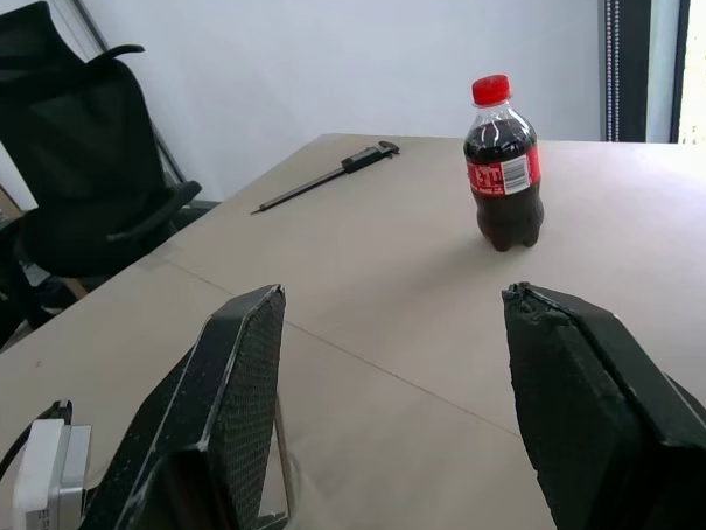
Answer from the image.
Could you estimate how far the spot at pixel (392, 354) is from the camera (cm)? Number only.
38.1
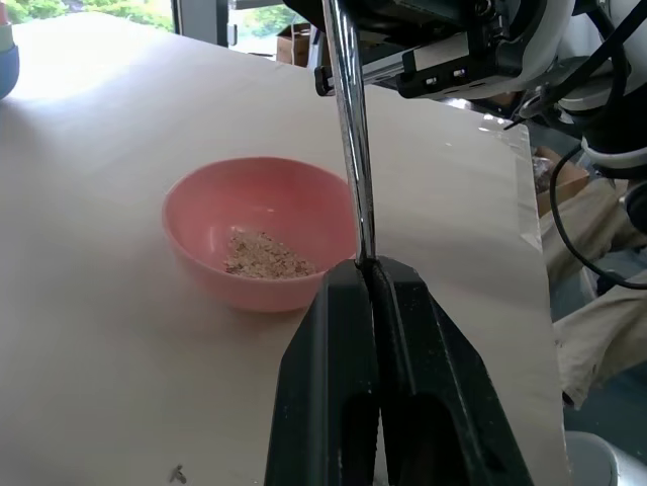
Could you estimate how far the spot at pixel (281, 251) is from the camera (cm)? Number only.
28.7
